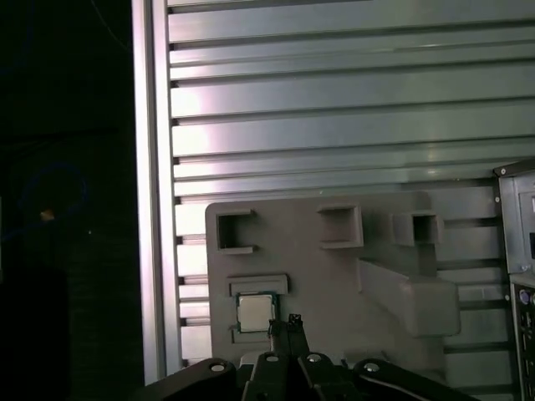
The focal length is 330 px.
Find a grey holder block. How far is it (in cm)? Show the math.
Location: (419, 227)
Edges: (391, 230), (443, 226)
Size in the image = sqrt((443 - 391)**2 + (230 - 226)**2) = 52 px
Physical size ~ 4.6 cm
Depth = focal length * physical size / size in the image = 330 * 4.6 / 52 = 29.2 cm
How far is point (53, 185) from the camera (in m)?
1.211
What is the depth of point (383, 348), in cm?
31.1
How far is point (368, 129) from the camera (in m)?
0.330
